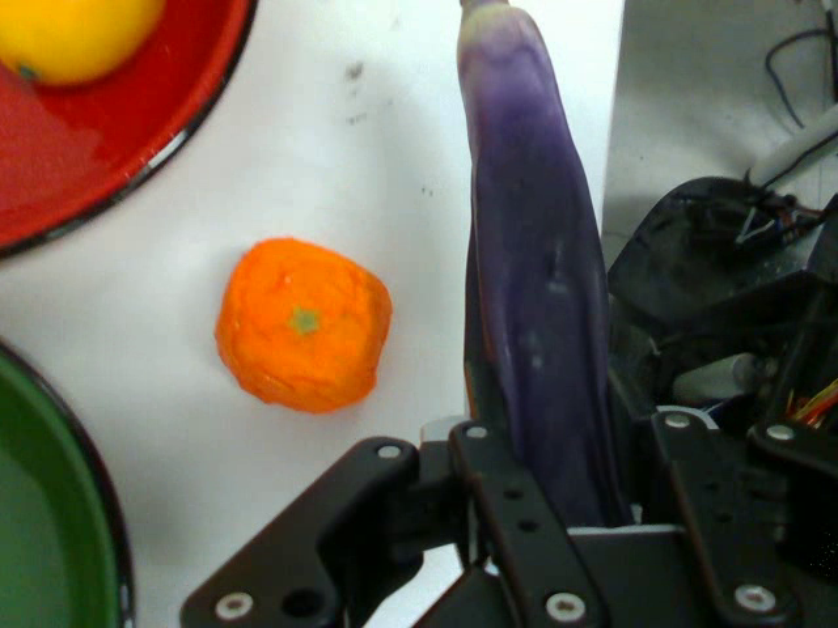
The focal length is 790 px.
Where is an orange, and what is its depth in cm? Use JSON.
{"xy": [303, 342], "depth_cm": 25.8}
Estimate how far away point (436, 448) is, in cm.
15.6
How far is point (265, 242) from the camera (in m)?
0.264
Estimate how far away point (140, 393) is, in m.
0.289
